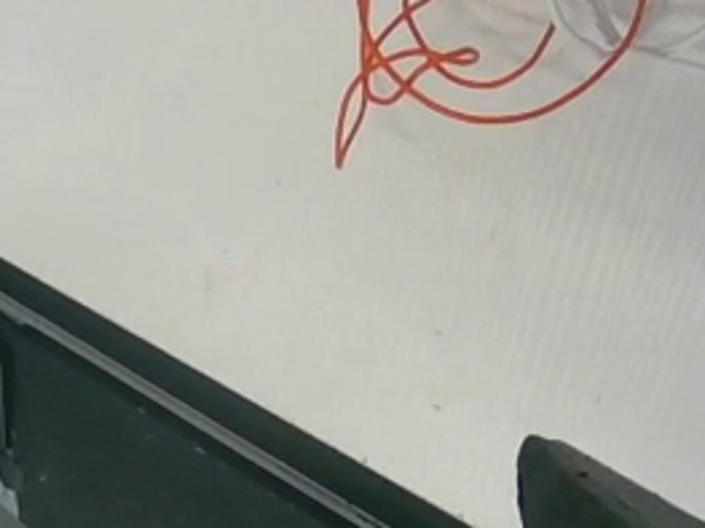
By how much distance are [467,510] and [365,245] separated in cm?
10.4

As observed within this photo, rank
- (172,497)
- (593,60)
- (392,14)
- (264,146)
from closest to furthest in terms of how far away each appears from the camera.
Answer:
(593,60) → (392,14) → (264,146) → (172,497)

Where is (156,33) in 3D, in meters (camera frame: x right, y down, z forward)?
(-0.078, -0.091, 0.414)

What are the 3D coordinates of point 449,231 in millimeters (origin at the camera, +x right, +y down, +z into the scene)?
(31, -10, 355)

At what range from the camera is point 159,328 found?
46.5 cm

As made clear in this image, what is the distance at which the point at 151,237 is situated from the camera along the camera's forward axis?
0.45m

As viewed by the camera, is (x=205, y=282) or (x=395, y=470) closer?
(x=395, y=470)

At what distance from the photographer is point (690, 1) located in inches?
11.35

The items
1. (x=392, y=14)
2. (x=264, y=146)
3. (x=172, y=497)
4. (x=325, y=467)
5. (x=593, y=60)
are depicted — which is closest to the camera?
(x=593, y=60)

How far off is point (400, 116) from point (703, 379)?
12.6 centimetres

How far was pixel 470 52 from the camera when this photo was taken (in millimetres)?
330

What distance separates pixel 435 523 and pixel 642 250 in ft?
0.46

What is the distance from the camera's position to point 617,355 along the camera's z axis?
328mm

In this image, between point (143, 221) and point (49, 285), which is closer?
point (143, 221)

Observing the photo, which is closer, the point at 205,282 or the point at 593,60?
the point at 593,60

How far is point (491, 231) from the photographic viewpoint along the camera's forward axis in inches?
13.56

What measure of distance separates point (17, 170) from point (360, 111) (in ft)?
0.71

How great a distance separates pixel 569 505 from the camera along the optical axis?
0.417 ft

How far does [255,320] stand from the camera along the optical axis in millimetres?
425

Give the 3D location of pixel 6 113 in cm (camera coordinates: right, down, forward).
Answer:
(-16.5, -7.2, 49.3)

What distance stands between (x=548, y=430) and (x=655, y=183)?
9.2cm

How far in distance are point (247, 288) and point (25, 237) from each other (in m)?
0.15

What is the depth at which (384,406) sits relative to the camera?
1.293 ft
